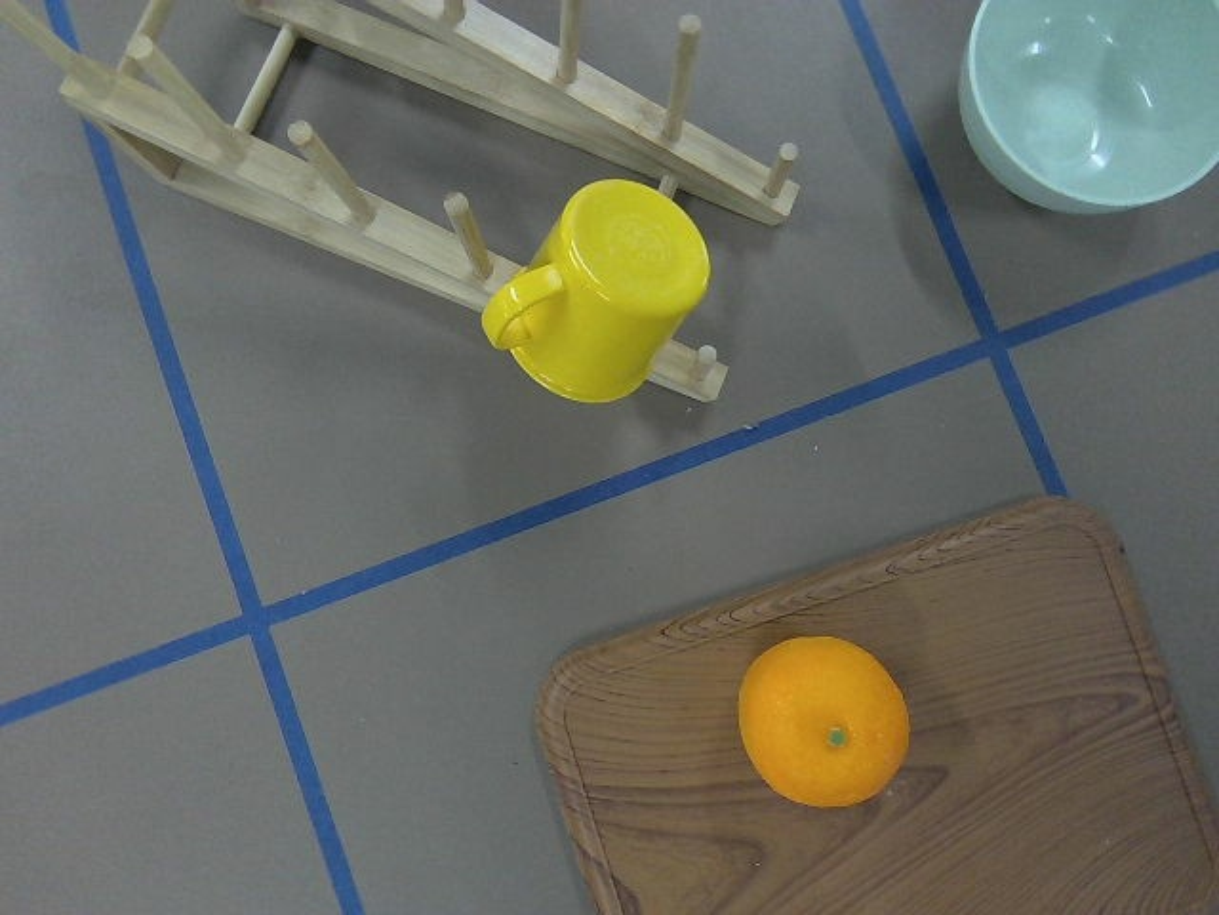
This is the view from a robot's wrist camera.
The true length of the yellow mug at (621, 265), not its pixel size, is 9.3 centimetres.
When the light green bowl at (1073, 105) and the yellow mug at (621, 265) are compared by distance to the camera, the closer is the yellow mug.
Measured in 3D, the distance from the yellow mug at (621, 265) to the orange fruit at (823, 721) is 20.8 centimetres.
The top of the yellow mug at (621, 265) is 11.5 centimetres above the table.
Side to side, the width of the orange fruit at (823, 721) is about 7.2 centimetres.
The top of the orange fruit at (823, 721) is 6.7 centimetres above the table.
